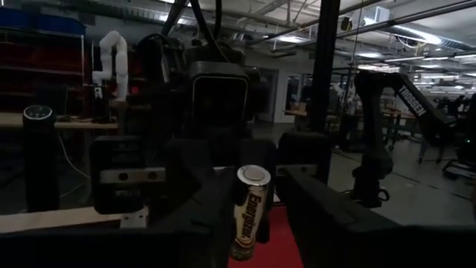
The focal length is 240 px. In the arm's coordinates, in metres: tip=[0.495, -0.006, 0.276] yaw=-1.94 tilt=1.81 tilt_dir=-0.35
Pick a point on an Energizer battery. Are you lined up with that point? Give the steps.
Energizer battery: at (247, 212)
Spot straight below the gripper: (258, 227)
Error right in the image: about -0.006 m
Error up in the image: about -0.011 m, after correcting for the viewing angle (in raw pixels, the point is above the landing spot)
Image right, in the arm's axes = (cos(yaw), sin(yaw)) = (cos(-1.94), sin(-1.94)) = (-0.361, -0.933)
Image up, in the arm's axes = (-sin(yaw), cos(yaw)) = (0.933, -0.361)
Move = error right * image right + error up * image up = -0.006 * (-0.361, -0.933) + (-0.011) * (0.933, -0.361) = (-0.008, 0.010) m
Goal = tip + move = (0.495, -0.006) + (-0.008, 0.010) = (0.487, 0.004) m
Length of the move = sqrt((-0.008)^2 + 0.010^2) = 0.013 m
Lined up (within 0.02 m)? 0.013 < 0.02, so yes
